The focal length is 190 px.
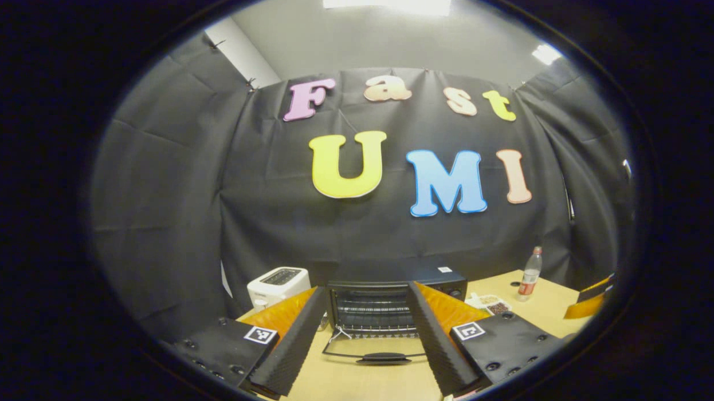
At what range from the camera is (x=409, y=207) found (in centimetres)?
71.4

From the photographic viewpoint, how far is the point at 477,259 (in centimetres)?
63.3

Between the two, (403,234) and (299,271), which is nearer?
(299,271)

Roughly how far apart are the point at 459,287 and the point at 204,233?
952 mm

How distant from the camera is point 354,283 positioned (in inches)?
15.39

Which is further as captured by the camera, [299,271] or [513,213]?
[513,213]

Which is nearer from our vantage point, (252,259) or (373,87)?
(252,259)

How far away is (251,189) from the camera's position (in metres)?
0.78

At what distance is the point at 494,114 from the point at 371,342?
135.1cm

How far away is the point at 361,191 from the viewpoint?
28.63 inches

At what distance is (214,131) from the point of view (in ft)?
2.32

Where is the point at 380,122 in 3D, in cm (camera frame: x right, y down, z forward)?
(11.5, -43.9, 82.0)

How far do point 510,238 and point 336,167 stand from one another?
2.969ft

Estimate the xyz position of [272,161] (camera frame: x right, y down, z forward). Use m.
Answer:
(-0.419, -0.221, 0.824)

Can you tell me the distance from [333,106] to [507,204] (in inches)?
42.14

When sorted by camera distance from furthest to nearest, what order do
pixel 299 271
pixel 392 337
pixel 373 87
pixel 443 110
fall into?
pixel 373 87
pixel 443 110
pixel 299 271
pixel 392 337

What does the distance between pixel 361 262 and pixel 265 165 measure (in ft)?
2.23

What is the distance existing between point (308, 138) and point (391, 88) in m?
0.59

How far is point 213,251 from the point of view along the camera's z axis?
0.61 metres

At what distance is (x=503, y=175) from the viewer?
68.4 cm

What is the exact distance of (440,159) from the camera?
739 millimetres

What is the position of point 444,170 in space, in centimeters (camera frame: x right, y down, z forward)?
(38.3, -15.0, 72.6)

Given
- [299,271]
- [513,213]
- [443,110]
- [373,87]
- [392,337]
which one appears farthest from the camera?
[373,87]
